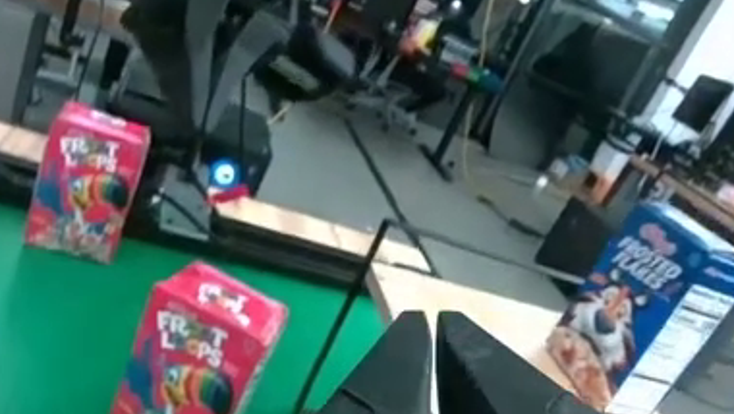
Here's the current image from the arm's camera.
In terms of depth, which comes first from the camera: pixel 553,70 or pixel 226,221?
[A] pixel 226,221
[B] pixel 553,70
A
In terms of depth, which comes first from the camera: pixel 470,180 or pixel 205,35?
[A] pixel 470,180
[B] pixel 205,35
B
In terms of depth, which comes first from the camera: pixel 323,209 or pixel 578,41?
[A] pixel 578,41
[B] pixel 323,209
B
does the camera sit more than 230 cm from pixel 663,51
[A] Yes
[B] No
A
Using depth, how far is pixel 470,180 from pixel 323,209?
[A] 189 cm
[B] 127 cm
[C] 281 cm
A
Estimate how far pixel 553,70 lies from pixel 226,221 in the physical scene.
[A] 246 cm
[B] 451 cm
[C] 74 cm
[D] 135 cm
B
